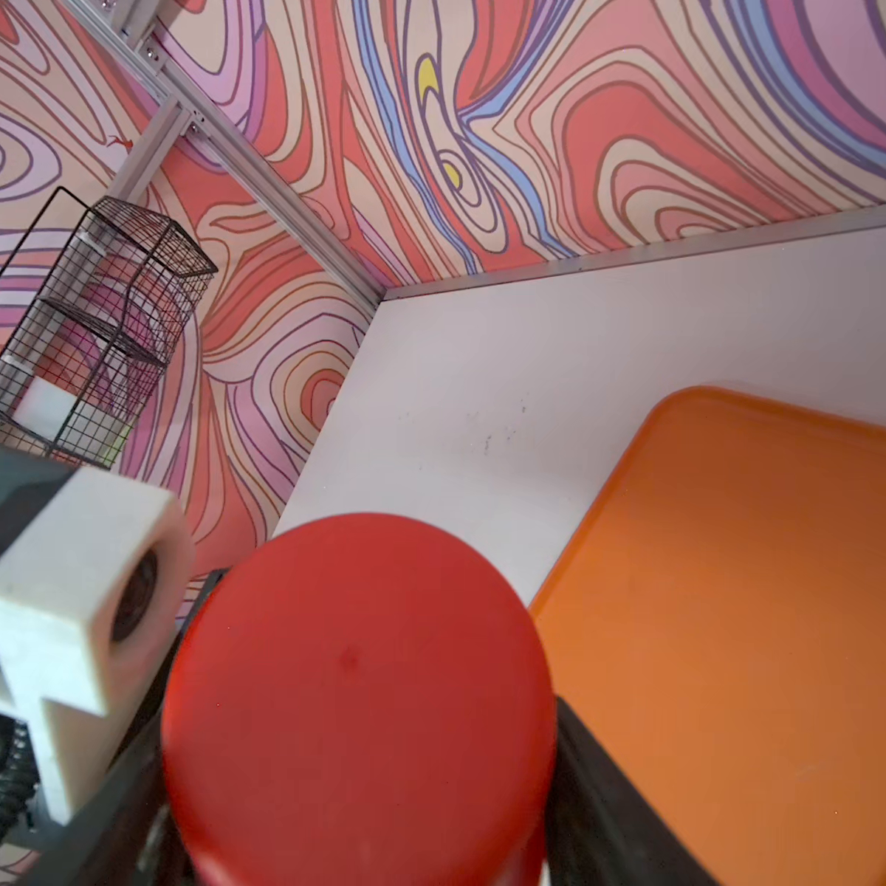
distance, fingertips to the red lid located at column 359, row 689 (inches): 1.2
